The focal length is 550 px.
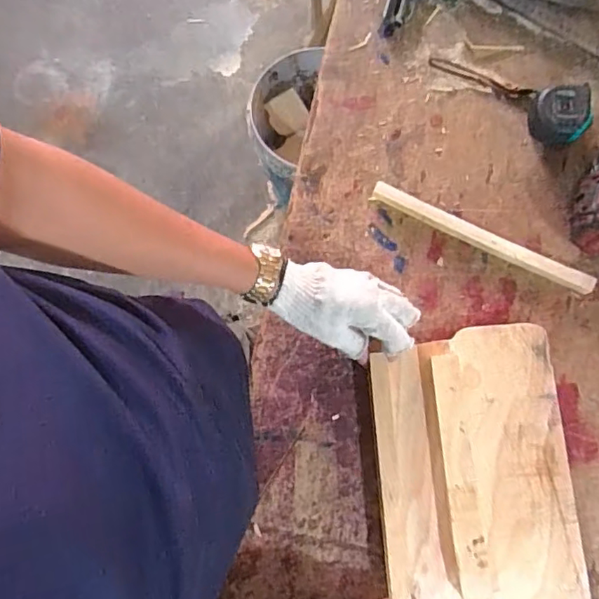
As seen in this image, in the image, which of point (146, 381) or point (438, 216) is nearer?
point (146, 381)

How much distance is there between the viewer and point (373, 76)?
0.661m

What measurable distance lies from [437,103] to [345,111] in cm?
10.6

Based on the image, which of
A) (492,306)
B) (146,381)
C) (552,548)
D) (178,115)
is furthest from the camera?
(178,115)

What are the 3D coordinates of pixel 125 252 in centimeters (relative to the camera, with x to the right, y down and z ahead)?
(-13.9, -3.8, 43.4)

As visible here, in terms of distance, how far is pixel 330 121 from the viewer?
2.130ft

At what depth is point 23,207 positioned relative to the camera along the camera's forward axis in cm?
37.7

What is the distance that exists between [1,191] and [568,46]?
619 mm

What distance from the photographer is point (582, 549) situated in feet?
1.741

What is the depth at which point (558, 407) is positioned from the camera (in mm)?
560

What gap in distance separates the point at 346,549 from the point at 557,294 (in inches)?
13.61

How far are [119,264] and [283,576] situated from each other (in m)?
0.349

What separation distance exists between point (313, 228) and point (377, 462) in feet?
0.862

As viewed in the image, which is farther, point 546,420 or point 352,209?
point 352,209

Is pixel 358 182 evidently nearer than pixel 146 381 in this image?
No

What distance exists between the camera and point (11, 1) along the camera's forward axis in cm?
151.7

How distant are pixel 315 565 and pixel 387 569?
7.3 centimetres

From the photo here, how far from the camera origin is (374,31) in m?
0.665

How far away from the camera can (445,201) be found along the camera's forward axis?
625mm

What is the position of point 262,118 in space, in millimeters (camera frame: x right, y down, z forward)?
(-83, -403, 1226)

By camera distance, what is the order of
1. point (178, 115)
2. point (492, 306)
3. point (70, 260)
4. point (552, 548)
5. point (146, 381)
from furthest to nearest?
point (178, 115), point (492, 306), point (552, 548), point (70, 260), point (146, 381)

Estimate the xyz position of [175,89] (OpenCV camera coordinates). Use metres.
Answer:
(-0.334, -0.566, 1.470)

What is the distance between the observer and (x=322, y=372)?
591 mm
